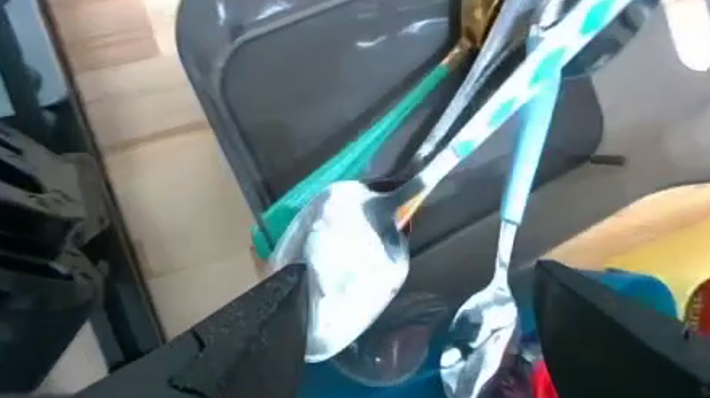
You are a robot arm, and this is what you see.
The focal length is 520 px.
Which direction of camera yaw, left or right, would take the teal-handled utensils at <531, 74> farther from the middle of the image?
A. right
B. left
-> B.
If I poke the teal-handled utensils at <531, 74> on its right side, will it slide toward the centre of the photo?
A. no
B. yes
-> B.
